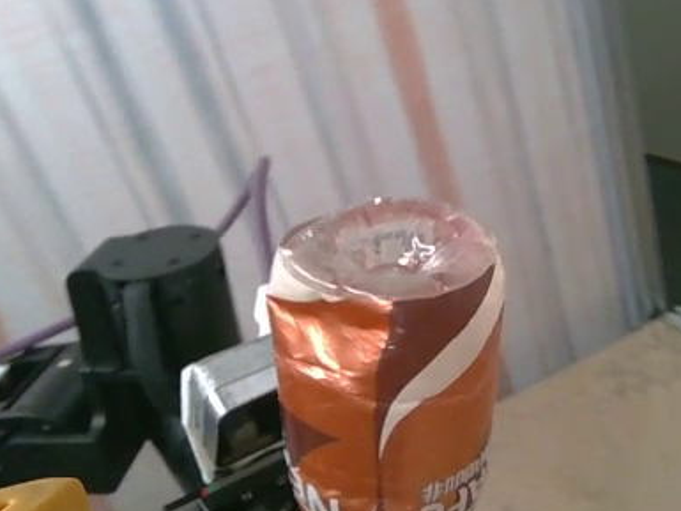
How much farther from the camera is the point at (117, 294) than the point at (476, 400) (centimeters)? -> 14.8
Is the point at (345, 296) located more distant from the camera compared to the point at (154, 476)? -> no
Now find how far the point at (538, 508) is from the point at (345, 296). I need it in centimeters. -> 64.6
